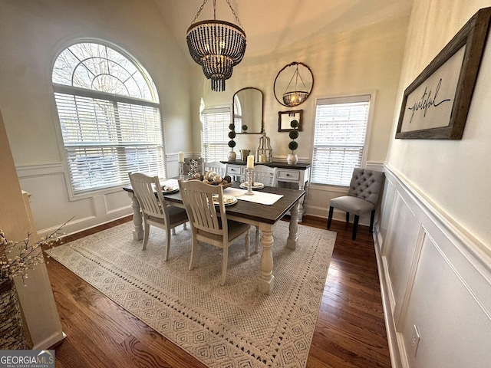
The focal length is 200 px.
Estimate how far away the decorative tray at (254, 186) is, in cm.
241.4
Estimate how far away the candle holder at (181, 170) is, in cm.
257.6
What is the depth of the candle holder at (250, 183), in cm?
213.7
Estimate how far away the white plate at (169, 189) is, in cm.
226.2
